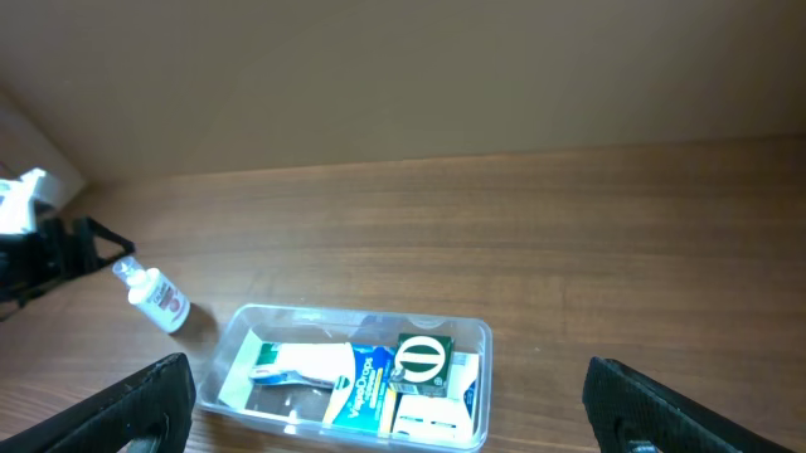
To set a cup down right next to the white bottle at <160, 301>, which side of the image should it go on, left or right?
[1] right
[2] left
2
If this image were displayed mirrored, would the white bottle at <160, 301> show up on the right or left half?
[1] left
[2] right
2
